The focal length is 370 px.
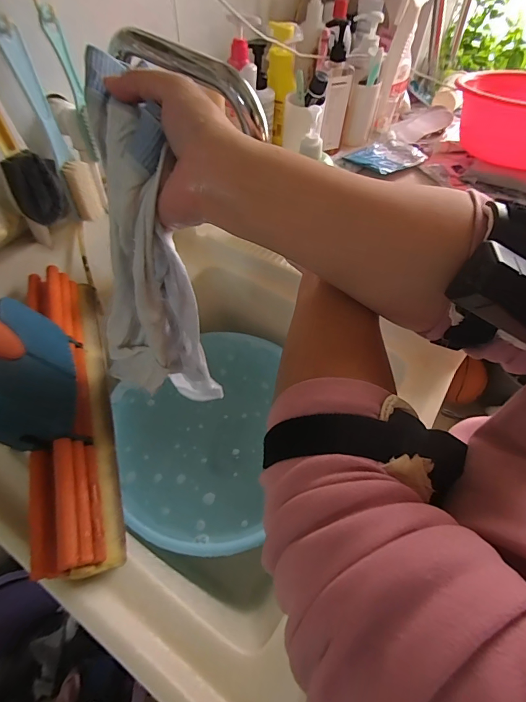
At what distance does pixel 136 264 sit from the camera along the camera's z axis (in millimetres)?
278

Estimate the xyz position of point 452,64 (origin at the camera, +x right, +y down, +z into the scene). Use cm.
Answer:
(46.0, -69.8, 90.5)

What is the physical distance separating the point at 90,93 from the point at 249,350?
17.11 inches

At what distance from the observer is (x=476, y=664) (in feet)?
0.347

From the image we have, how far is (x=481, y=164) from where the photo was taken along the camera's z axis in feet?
2.298

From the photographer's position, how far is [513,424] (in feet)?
0.705

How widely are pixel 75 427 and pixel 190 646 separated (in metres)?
0.238

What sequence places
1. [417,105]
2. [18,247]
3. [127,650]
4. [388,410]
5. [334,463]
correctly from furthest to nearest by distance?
[417,105]
[18,247]
[127,650]
[388,410]
[334,463]

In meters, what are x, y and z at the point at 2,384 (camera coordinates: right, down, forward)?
(-0.224, 0.029, 0.320)

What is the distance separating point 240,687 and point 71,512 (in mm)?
216

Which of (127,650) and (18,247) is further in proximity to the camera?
(18,247)

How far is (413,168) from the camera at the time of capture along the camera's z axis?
0.717 meters

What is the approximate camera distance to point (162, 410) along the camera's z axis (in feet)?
1.854

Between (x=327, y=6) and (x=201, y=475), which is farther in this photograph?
(x=327, y=6)

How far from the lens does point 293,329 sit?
23.3 cm

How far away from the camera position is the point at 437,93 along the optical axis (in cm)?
82.9

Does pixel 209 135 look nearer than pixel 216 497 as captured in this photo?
Yes

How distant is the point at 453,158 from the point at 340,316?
71.3 cm

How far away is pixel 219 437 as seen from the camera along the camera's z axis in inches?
21.76

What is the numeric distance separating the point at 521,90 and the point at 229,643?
1.052 m

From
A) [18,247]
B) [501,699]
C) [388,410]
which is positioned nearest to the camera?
[501,699]

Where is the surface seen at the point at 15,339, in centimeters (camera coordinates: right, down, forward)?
(-23.5, -1.1, 35.4)

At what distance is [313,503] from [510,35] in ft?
4.369
